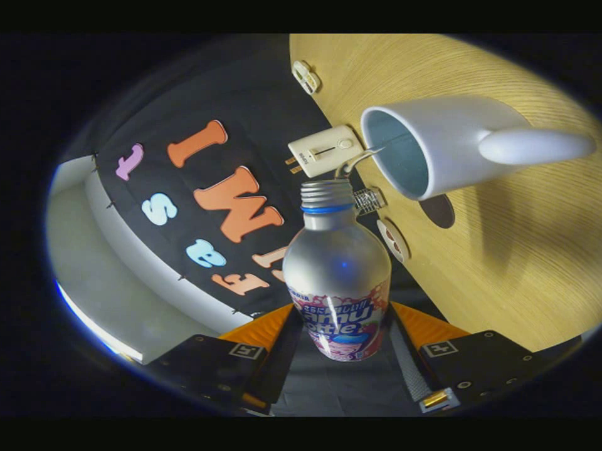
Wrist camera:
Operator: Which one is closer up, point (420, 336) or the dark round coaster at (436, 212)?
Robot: Of point (420, 336) and the dark round coaster at (436, 212), nearest the camera position is point (420, 336).
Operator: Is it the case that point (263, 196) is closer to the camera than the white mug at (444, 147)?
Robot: no
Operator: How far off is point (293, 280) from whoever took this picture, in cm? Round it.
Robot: The z-distance from the camera to point (293, 280) is 11 cm.
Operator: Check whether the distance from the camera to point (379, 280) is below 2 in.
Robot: no
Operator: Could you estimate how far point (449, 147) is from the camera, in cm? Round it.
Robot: From the lens, point (449, 147) is about 7 cm away.
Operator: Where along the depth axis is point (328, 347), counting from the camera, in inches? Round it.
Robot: The range from the camera to point (328, 347) is 5 in.
